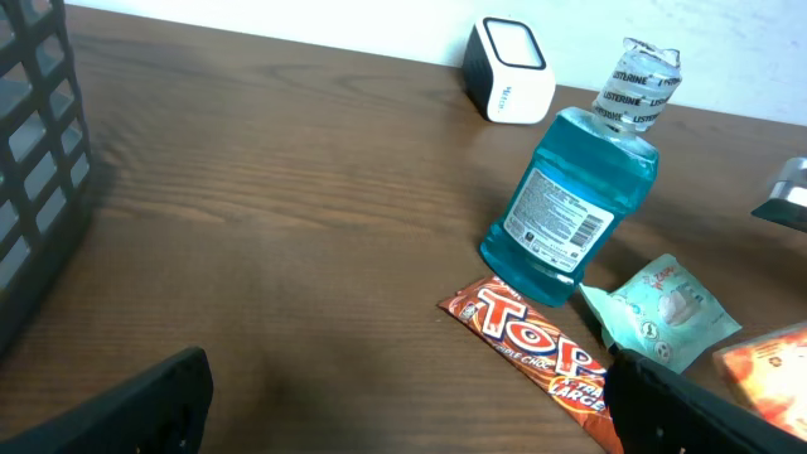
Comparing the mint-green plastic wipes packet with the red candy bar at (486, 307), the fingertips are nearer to the red candy bar.
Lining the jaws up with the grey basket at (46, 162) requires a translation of 17.9 cm left and 1.3 cm up.
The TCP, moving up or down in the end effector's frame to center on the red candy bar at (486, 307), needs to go 9.5 cm down.
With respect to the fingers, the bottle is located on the right.
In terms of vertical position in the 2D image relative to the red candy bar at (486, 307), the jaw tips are further down.
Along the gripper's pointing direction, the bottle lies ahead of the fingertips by 15.8 cm.
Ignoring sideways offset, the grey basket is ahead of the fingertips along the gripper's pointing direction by 12.4 cm.
